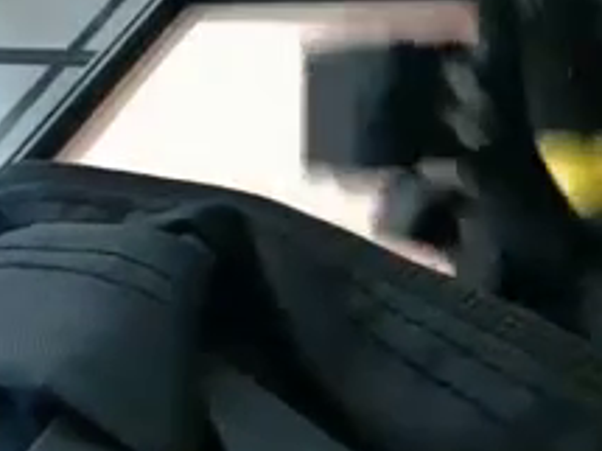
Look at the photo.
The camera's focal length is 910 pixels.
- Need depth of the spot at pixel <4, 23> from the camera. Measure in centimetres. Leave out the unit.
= 293.4
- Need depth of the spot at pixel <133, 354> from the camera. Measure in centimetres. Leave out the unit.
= 8.9
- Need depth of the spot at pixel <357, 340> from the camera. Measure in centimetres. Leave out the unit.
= 12.0
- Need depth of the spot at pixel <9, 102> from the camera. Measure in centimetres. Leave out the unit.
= 258.7
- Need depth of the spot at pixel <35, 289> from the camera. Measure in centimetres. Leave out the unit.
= 9.5
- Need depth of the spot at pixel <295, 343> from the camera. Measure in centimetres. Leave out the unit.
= 11.4
